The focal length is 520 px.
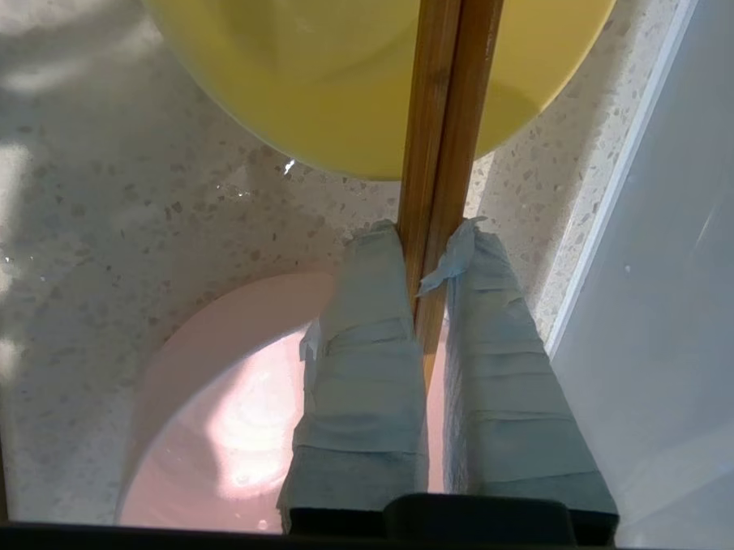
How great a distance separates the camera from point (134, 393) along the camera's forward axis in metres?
0.170

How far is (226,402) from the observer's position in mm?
194

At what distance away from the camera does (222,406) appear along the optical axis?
7.61 inches

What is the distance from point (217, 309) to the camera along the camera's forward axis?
0.160m

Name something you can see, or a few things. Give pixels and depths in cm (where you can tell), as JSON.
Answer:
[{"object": "pale pink bowl", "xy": [218, 420], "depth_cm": 19.5}, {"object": "yellow-green bowl", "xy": [340, 71]}]
